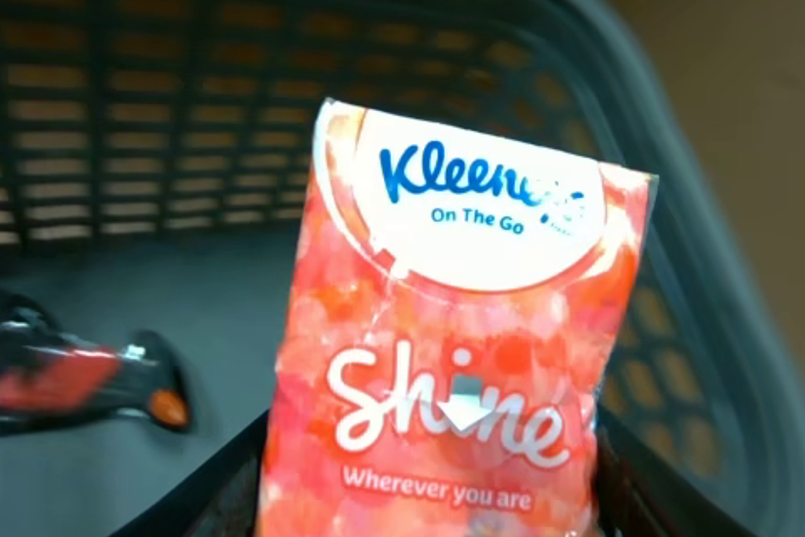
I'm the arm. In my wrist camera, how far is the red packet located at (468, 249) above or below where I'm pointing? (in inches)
up 1.5
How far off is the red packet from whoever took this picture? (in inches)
3.0
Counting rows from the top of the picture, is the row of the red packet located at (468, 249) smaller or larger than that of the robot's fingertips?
smaller
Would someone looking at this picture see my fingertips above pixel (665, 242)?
no
